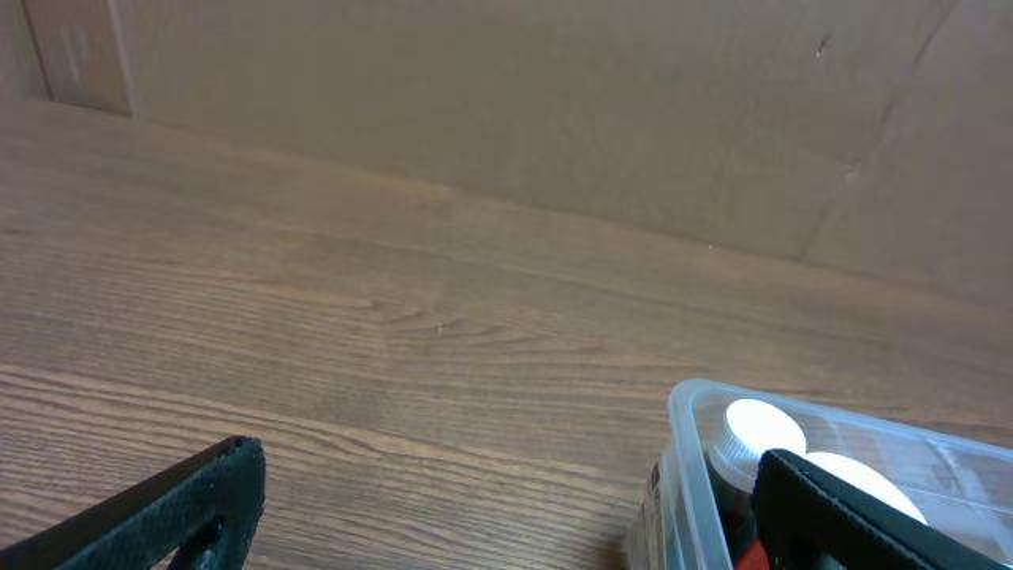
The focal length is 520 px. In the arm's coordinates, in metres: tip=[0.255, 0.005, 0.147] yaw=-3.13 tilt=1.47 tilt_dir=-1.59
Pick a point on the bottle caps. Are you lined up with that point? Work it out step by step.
Bottle caps: pixel (760, 431)
Where the gripper would land if lowered vertically: below the image
Error right in the image ≈ 0.105 m
Error up in the image ≈ 0.067 m
Image right, in the arm's axes = (cos(yaw), sin(yaw)) = (cos(-3.13), sin(-3.13)) = (-1.000, -0.012)
Image up, in the arm's axes = (-sin(yaw), cos(yaw)) = (0.012, -1.000)
Move = error right × image right + error up × image up = 0.105 × (-1.000, -0.012) + 0.067 × (0.012, -1.000) = (-0.104, -0.068) m
Target = tip + move = (0.255, 0.005) + (-0.104, -0.068) = (0.151, -0.063) m
Distance to move = √((-0.104)² + (-0.068)²) = 0.124 m
Lined up (within 0.02 m)? 0.124 ≥ 0.02, so no
